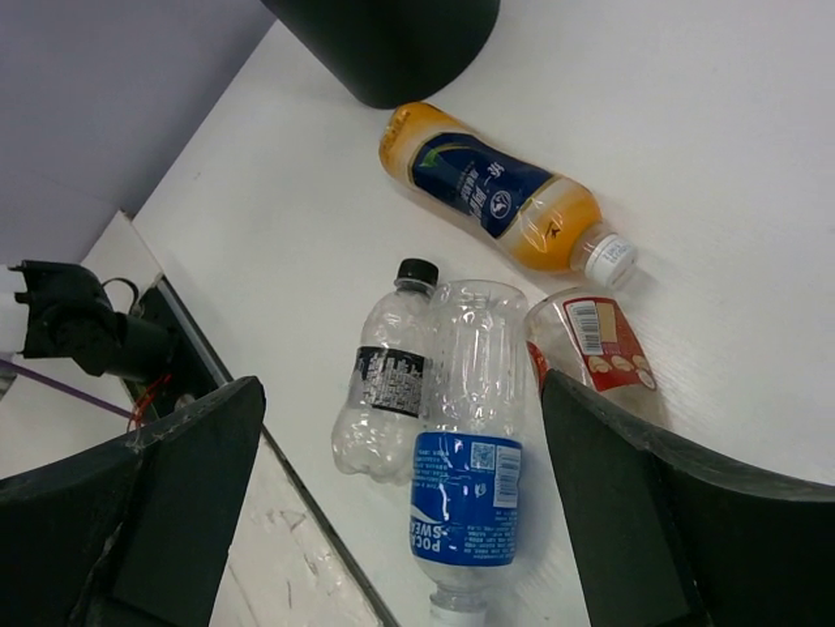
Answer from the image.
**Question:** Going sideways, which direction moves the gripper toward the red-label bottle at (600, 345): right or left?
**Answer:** right

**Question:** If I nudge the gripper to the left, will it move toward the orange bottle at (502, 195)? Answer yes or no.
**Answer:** no

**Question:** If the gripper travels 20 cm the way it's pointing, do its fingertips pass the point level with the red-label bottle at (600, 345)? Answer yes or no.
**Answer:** yes

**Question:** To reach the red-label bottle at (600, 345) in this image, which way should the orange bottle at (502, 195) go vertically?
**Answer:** down

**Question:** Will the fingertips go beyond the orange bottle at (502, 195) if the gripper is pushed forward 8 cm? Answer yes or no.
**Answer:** no

